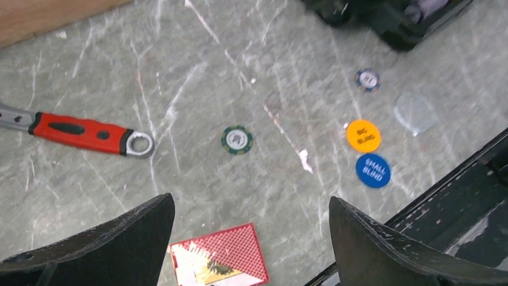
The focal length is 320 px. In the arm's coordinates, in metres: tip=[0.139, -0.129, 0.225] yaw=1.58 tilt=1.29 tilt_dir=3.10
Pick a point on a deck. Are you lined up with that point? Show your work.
Deck: at (219, 264)
Where the gripper would land if it went straight down: (221, 254)
Gap right in the image ≈ -0.002 m
Gap up in the image ≈ -0.010 m
Image right, in the arm's axes = (cos(yaw), sin(yaw)) = (cos(1.58), sin(1.58)) = (-0.009, 1.000)
Image up, in the arm's axes = (-sin(yaw), cos(yaw)) = (-1.000, -0.009)
Move = gap right · image right + gap up · image up = -0.002 · (-0.009, 1.000) + (-0.010) · (-1.000, -0.009) = (0.010, -0.002) m
New position = tip + move = (0.139, -0.129) + (0.010, -0.002) = (0.149, -0.131) m
Distance to move = √(0.010² + (-0.002)²) = 0.010 m
Lined up (within 0.02 m)? 0.010 < 0.02, so yes
